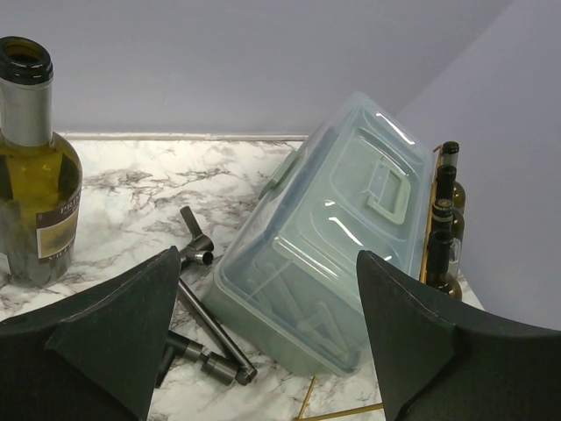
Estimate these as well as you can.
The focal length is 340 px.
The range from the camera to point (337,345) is 0.394 m.
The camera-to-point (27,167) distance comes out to 0.250 m.
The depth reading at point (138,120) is 0.562 m.
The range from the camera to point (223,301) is 0.415 m.
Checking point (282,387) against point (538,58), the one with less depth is point (282,387).
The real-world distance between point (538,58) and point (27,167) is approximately 0.906 m.
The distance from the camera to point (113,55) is 0.449 m.
